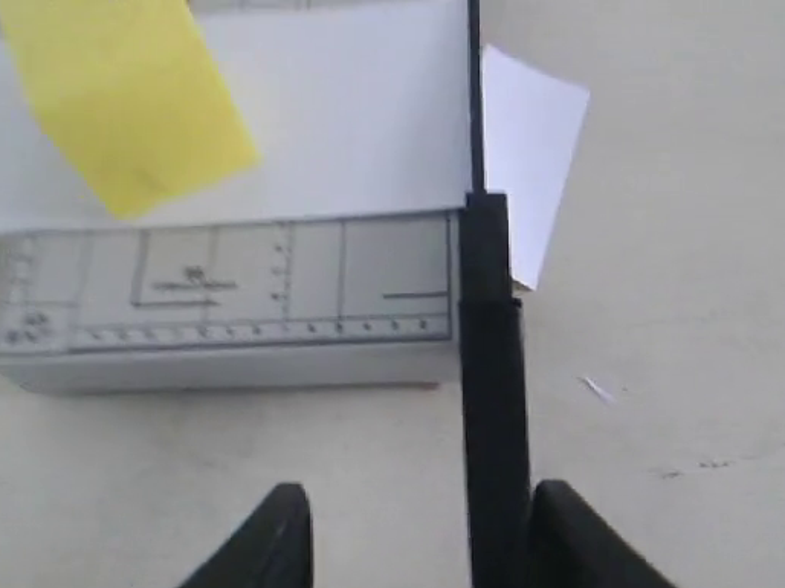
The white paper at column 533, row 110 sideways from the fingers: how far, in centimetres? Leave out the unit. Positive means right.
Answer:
+5.3
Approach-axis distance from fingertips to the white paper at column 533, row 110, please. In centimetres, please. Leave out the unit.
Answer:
25.2
